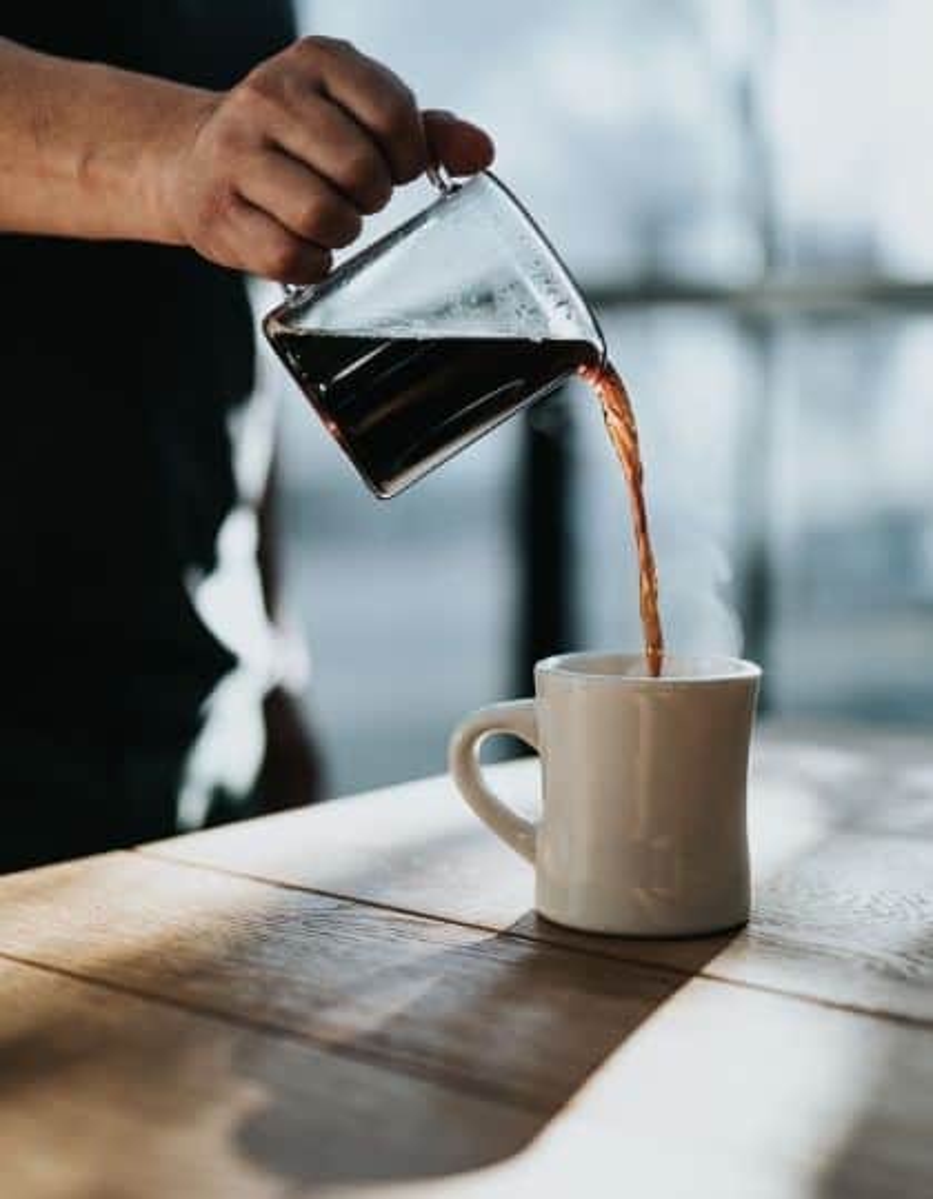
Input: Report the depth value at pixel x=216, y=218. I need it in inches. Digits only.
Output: 36.9
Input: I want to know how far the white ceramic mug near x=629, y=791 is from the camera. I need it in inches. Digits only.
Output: 33.6
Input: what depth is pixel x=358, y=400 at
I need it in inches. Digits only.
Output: 35.3
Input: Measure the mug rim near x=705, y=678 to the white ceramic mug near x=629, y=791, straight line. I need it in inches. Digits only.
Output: 1.9
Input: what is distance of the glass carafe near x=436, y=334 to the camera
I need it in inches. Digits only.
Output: 34.6
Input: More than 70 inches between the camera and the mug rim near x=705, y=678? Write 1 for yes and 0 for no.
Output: 0
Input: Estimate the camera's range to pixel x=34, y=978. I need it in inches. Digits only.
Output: 32.1
